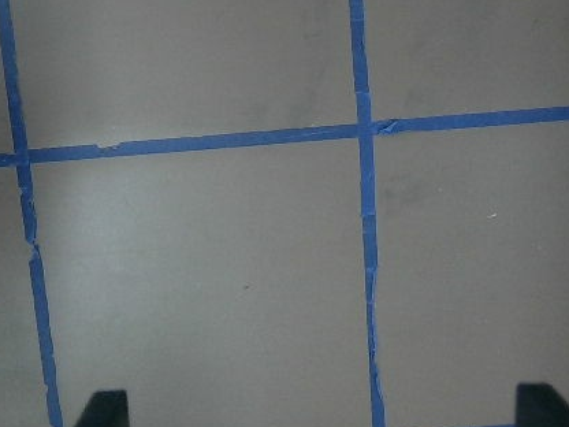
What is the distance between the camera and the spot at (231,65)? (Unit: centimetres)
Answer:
about 43.8 centimetres
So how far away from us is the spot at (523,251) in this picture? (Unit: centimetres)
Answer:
about 47.2 centimetres
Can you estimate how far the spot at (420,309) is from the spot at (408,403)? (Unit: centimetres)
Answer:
about 7.4 centimetres
